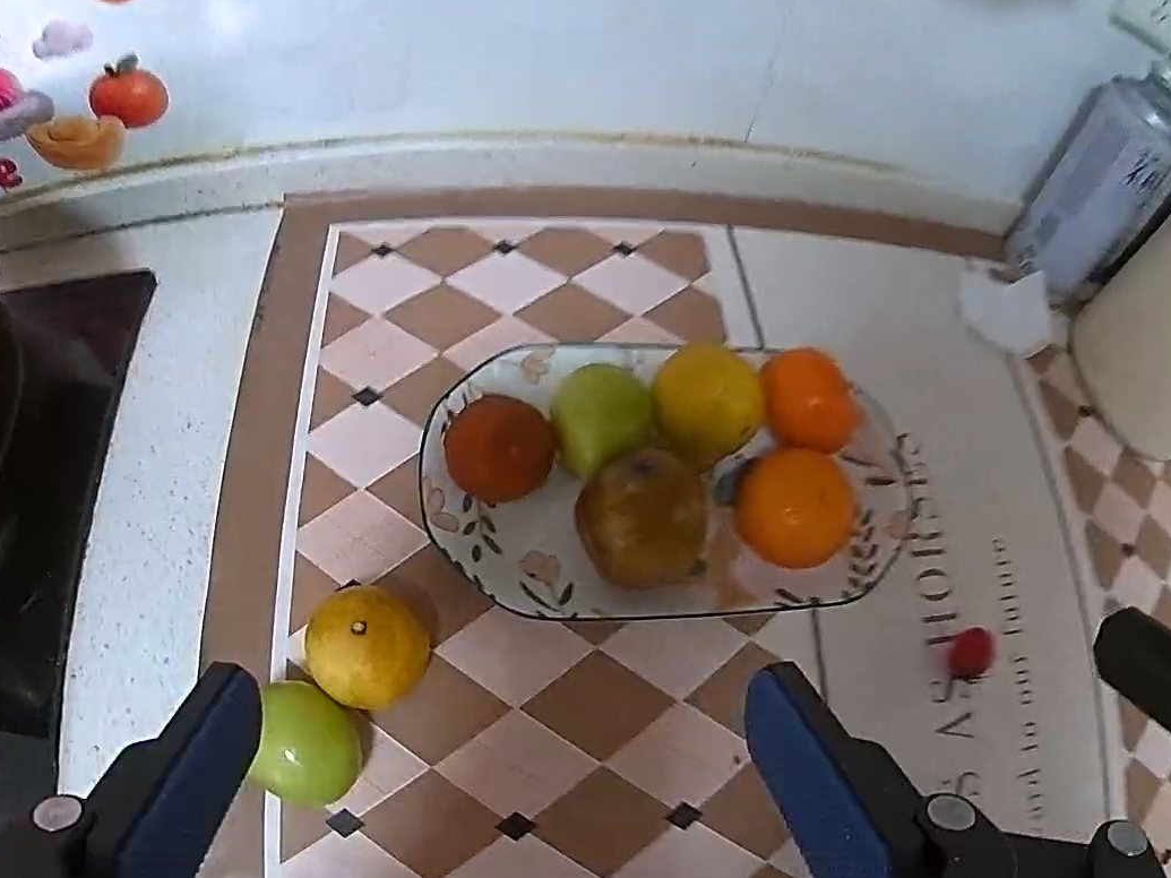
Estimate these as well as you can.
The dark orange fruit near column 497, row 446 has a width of 5.2 centimeters.
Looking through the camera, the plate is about 35.3 centimeters away.
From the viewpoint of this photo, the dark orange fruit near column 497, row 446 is 32.6 centimeters away.
